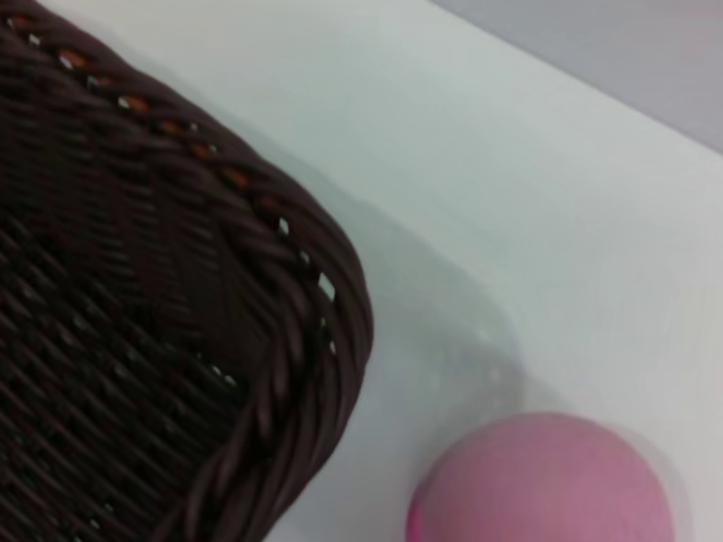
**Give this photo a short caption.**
Dark woven basket beside a pink rounded object

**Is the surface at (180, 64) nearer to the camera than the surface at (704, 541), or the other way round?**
The surface at (704, 541), by the look of it.

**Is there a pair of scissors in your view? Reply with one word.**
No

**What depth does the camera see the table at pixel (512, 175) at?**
Depth: 27.3 cm.

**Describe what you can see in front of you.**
A dark brown woven basket fills the left side of the view, resting on a white surface. A smooth, rounded pink object is partly visible at the bottom right. The basket looks empty in the part that can be seen, and a greyish area shows beyond the white surface at the top right.

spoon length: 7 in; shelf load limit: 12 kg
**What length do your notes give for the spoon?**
The spoon's length is given as 7 in.

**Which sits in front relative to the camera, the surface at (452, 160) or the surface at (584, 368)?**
That's the surface at (584, 368).

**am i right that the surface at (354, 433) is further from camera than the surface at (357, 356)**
Yes.

